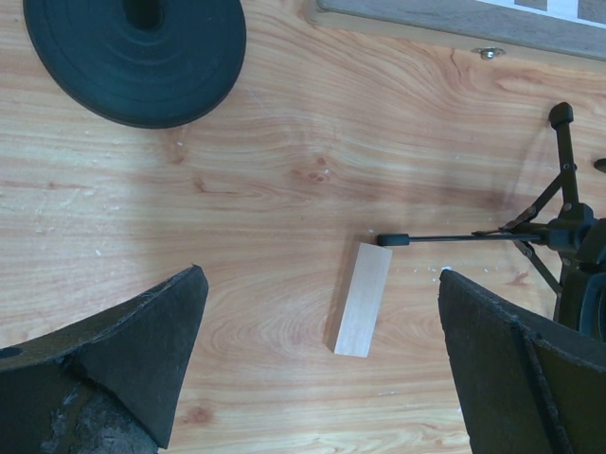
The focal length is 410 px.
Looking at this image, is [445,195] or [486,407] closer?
[486,407]

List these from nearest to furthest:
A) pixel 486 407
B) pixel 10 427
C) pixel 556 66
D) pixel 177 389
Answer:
1. pixel 10 427
2. pixel 486 407
3. pixel 177 389
4. pixel 556 66

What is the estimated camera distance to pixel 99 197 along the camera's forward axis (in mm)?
232

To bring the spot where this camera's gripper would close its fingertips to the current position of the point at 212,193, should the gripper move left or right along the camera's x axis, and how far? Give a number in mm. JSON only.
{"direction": "left", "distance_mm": 60}

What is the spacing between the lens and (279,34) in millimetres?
256

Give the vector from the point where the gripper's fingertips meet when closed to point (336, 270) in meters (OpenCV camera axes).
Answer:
(0.017, 0.011, 0.128)

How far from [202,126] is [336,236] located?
110 millimetres

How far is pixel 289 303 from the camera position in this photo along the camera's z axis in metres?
0.268

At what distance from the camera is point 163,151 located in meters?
0.240

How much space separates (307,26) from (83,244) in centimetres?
18.7

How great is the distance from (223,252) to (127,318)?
0.516 feet

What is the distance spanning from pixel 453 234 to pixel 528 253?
65 millimetres

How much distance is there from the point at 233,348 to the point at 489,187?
223 mm

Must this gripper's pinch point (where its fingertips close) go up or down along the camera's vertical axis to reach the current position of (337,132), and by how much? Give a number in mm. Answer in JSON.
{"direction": "up", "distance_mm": 81}

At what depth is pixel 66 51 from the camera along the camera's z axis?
0.685ft

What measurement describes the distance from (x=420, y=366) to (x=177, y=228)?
201 mm

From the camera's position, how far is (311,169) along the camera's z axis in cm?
26.7

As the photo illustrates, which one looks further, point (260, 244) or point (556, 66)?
point (556, 66)

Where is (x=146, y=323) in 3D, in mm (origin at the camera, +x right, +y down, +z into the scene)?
(-38, 24, 102)

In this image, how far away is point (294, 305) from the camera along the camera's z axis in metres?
0.269

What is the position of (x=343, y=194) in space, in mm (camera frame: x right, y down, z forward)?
(27, -22, 275)

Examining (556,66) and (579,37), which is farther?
(556,66)

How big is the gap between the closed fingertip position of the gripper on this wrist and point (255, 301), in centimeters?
12.1

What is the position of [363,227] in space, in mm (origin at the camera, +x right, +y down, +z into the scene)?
(42, 0, 281)

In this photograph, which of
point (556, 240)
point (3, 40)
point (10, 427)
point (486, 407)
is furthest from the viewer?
point (556, 240)

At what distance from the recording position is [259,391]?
266mm

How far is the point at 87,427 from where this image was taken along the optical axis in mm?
78
